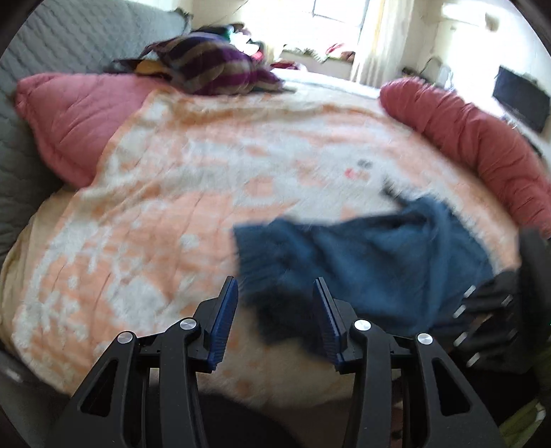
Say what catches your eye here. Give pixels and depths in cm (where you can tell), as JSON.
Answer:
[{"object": "red bolster", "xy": [473, 137]}, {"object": "striped purple pillow", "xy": [206, 66], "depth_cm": 53.3}, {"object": "pink pillow", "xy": [76, 119]}, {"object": "grey quilted headboard", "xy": [65, 42]}]

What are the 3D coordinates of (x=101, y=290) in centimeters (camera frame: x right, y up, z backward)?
(-18.1, -6.8, -16.6)

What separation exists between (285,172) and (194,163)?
6.66 inches

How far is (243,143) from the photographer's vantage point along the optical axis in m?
0.450

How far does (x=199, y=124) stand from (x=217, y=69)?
0.249 m

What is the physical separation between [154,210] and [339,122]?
62.9 cm

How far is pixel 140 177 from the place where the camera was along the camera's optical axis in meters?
0.317

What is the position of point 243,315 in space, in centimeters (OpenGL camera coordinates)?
(-3.0, -8.5, -18.9)

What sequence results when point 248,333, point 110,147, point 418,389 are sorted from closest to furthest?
point 418,389 < point 248,333 < point 110,147

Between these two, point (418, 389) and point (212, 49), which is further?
point (212, 49)

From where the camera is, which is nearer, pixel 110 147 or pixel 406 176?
pixel 110 147

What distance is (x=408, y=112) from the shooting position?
765 mm

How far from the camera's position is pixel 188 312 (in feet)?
0.596

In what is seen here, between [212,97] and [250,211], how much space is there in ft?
1.614

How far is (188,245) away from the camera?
0.771 ft

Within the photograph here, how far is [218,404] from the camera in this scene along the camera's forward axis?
12.9 cm

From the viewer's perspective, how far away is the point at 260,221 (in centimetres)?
28.9

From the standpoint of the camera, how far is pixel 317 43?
90.03 inches
